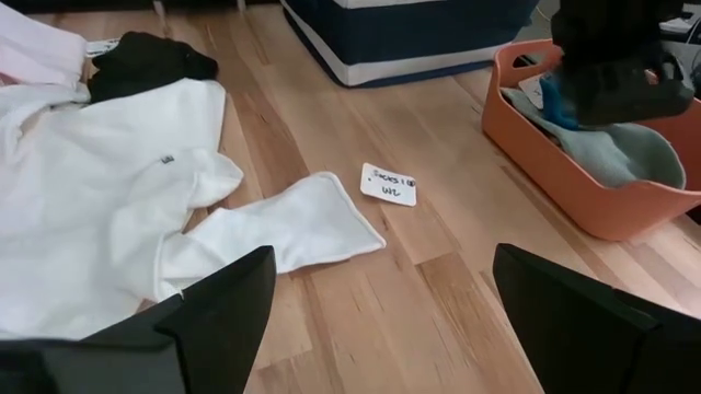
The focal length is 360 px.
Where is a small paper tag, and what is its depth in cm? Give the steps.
Pixel: (386, 185)
Edges: (362, 177), (415, 194)
Size in the image = √((415 − 362)² + (194 − 177)²) = 56 px
Physical size ≈ 4.9 cm
Distance = focal length × physical size ÷ size in the image = 360 × 4.9 ÷ 56 = 31.5 cm
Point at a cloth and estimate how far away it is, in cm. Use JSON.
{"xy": [621, 152], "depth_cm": 29.3}
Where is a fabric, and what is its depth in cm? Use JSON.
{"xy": [42, 50], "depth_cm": 34.5}
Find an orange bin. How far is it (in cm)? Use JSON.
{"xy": [615, 212], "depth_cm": 26.6}
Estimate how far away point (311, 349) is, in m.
0.21
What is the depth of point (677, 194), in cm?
22.9
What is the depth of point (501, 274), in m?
0.10
